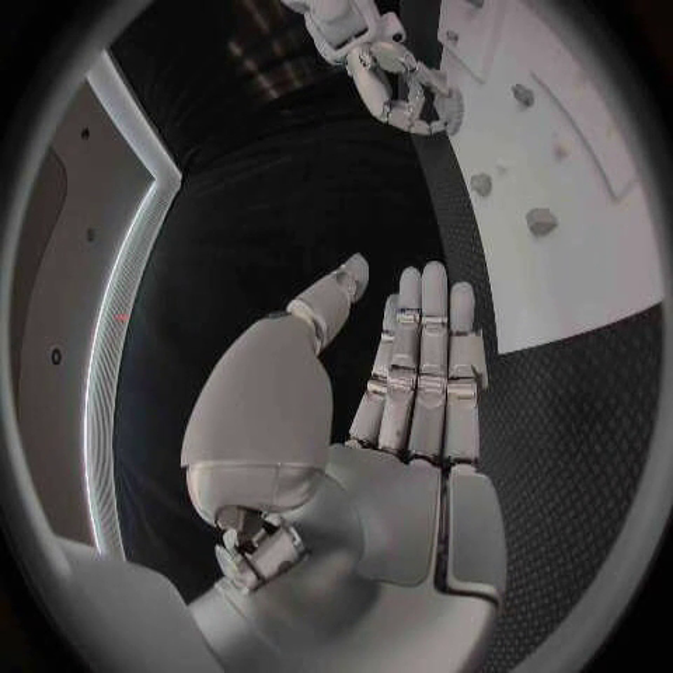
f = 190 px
Operator: Is point column 384, row 167 farther from the camera than point column 208, row 251, or is it the other way around?
Robot: point column 208, row 251
Operator: Point column 331, row 187 — depth? A rough figure will do.
Robot: 0.74 m
Operator: As seen in the photo, which lies farther from the camera: point column 309, row 181 or point column 445, row 209?
Robot: point column 309, row 181
Operator: Find the depth of point column 253, row 236. A rough figure will do.
Robot: 0.79 m
Operator: How far is point column 384, row 167 away from point column 189, row 251? A rough figure will do.
Robot: 1.11 m
Operator: Is the gap between the camera and point column 189, row 251 smaller than 0.6 m?
Robot: no
Operator: dist point column 253, row 236 to point column 445, row 209? A rough figure will do.
Robot: 0.80 m
